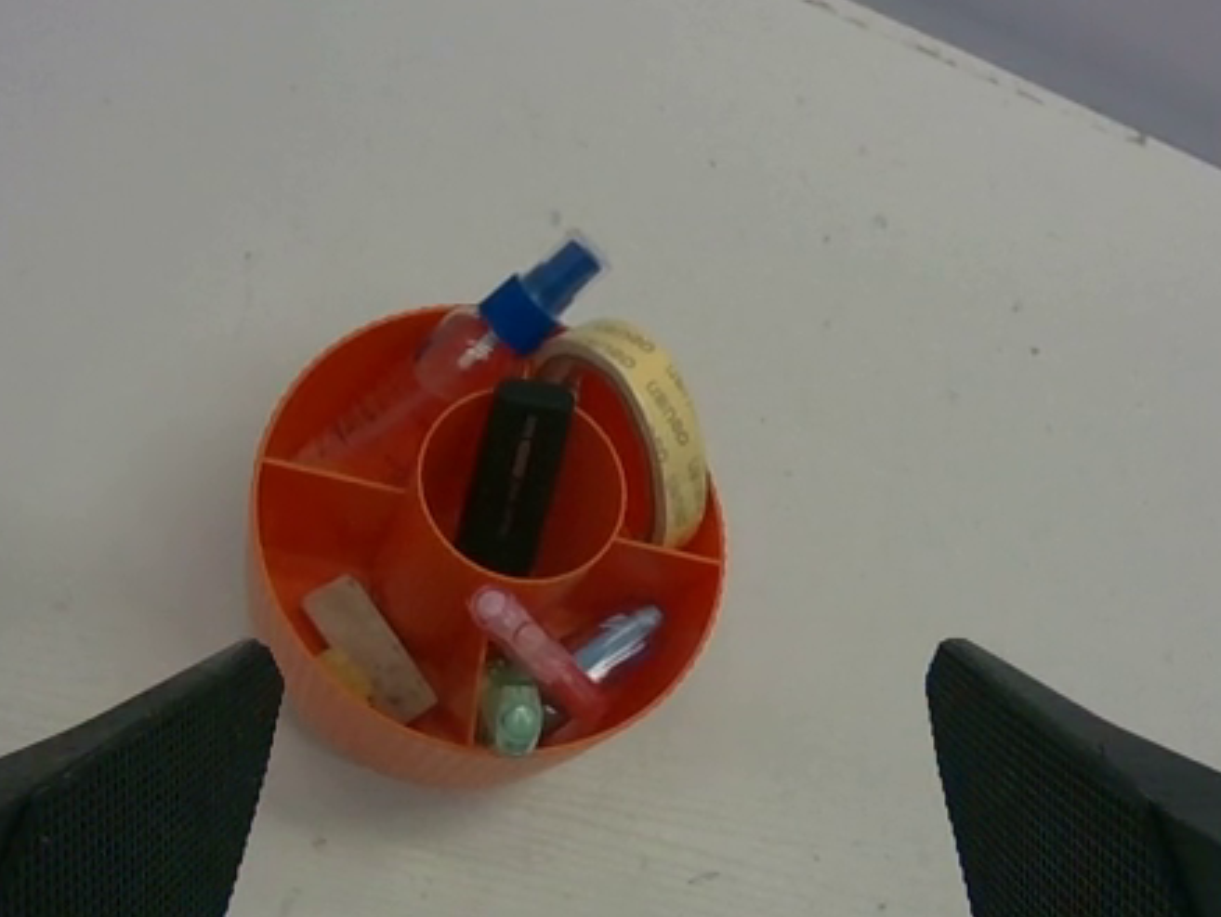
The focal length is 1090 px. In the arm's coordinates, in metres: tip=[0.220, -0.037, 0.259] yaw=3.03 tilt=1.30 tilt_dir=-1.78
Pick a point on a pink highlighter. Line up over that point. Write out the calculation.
Pink highlighter: pixel (505, 622)
Spot straight below the gripper: (366, 911)
Gap right in the image ≈ 0.016 m
Gap up in the image ≈ 0.061 m
Image right, in the arm's axes = (cos(yaw), sin(yaw)) = (cos(3.03), sin(3.03)) = (-0.994, 0.111)
Image up, in the arm's axes = (-sin(yaw), cos(yaw)) = (-0.111, -0.994)
Move = gap right · image right + gap up · image up = 0.016 · (-0.994, 0.111) + 0.061 · (-0.111, -0.994) = (-0.023, -0.059) m
New position = tip + move = (0.220, -0.037) + (-0.023, -0.059) = (0.197, -0.096) m
Distance to move = √((-0.023)² + (-0.059)²) = 0.063 m
Already lined up (within 0.02 m)? 0.063 ≥ 0.02, so no
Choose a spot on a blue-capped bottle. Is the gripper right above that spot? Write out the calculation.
Blue-capped bottle: pixel (475, 347)
Spot straight below the gripper: (366, 911)
Gap right in the image ≈ 0.004 m
Gap up in the image ≈ 0.157 m
Image right, in the arm's axes = (cos(yaw), sin(yaw)) = (cos(3.03), sin(3.03)) = (-0.994, 0.111)
Image up, in the arm's axes = (-sin(yaw), cos(yaw)) = (-0.111, -0.994)
Move = gap right · image right + gap up · image up = 0.004 · (-0.994, 0.111) + 0.157 · (-0.111, -0.994) = (-0.021, -0.156) m
New position = tip + move = (0.220, -0.037) + (-0.021, -0.156) = (0.199, -0.193) m
Distance to move = √((-0.021)² + (-0.156)²) = 0.157 m
Lined up (within 0.02 m)? 0.157 ≥ 0.02, so no
